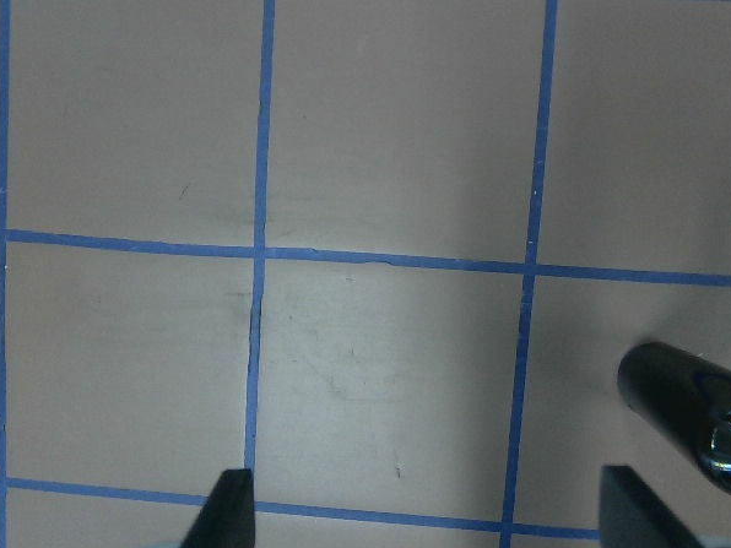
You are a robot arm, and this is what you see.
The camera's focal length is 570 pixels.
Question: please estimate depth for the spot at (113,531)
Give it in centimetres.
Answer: Somewhere near 54.6 cm.

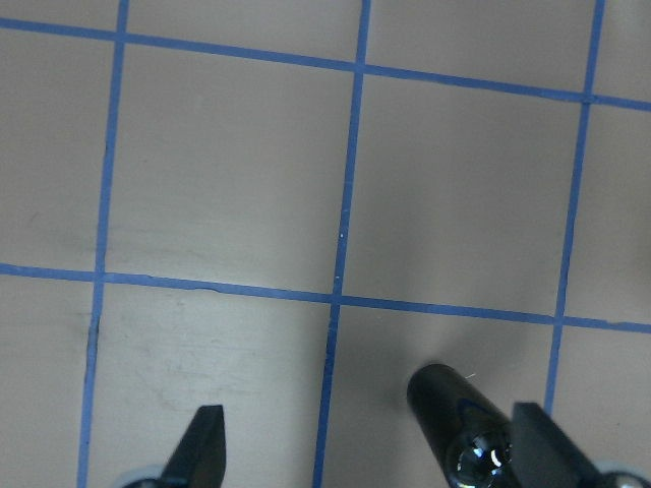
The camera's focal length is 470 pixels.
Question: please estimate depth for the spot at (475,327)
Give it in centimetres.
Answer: Somewhere near 49.9 cm.

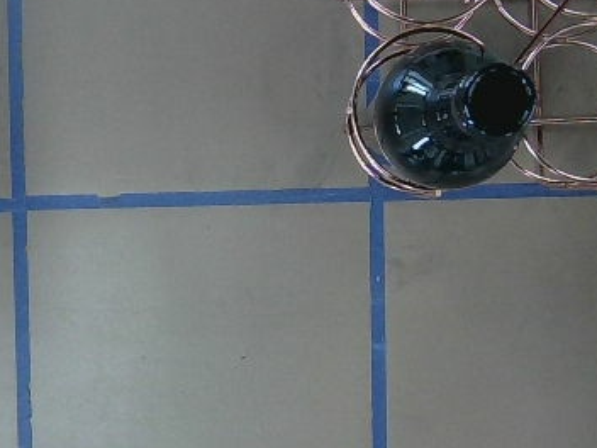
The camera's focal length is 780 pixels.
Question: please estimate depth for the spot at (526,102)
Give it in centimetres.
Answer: Somewhere near 27.2 cm.

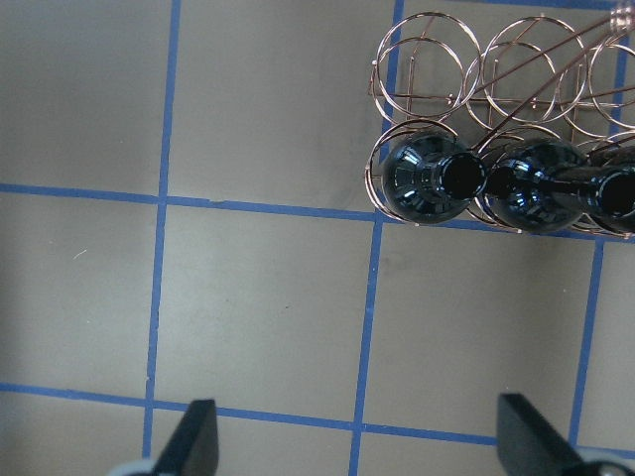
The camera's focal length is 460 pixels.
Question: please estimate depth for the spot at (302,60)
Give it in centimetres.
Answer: Somewhere near 49.8 cm.

